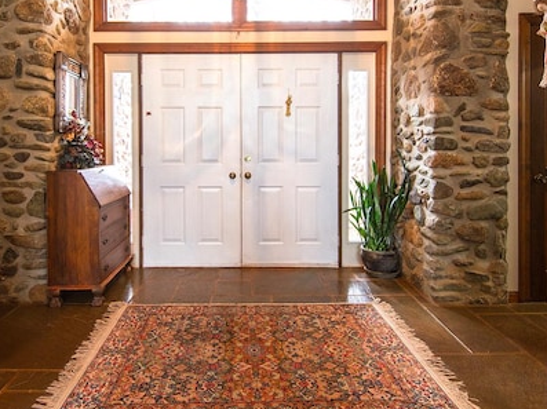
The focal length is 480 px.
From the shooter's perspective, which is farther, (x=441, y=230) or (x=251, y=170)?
(x=251, y=170)

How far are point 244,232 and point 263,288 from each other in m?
0.68

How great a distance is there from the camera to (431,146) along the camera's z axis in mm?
3339

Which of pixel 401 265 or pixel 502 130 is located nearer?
pixel 502 130

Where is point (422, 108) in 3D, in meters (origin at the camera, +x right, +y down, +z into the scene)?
(1.05, -0.69, 3.46)

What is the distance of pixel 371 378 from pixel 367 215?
1821 millimetres

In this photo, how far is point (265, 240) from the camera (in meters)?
4.22

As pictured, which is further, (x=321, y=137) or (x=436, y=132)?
(x=321, y=137)

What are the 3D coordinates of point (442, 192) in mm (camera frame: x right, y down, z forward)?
(1138, -93, 3339)

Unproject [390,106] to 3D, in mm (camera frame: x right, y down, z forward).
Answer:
(988, -839, 4103)

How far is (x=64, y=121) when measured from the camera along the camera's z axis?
126 inches

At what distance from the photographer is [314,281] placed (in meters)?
3.85

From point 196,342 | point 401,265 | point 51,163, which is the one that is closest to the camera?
point 196,342

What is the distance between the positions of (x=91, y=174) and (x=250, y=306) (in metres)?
1.42

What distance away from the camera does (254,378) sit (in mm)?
2281

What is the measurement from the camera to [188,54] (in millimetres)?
3975

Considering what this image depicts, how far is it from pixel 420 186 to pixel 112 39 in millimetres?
2761

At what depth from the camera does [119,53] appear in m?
3.92

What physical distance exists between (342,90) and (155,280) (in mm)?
2225

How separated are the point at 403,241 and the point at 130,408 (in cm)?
261

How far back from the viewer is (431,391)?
2220 millimetres

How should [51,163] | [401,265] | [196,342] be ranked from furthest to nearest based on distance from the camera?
1. [401,265]
2. [51,163]
3. [196,342]

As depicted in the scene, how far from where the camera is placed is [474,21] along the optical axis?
3.23 meters
